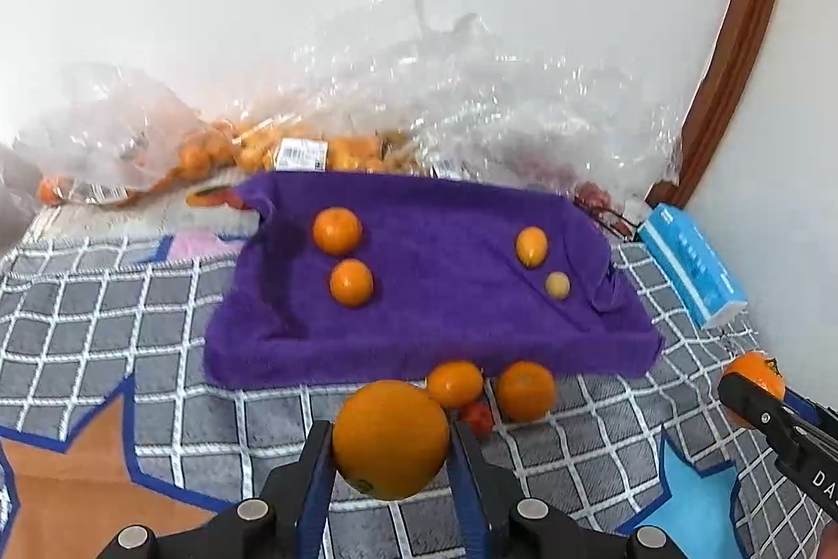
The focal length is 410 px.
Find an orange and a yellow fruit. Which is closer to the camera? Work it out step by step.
Orange: at (388, 432), depth ≈ 10.1 cm
Yellow fruit: at (454, 385), depth ≈ 24.9 cm
Comparison: 10.1 < 24.9
Answer: orange
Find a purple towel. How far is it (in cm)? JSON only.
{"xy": [454, 290], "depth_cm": 33.4}
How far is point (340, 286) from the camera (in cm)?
28.7
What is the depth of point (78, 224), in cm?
31.5
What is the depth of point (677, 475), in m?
0.253
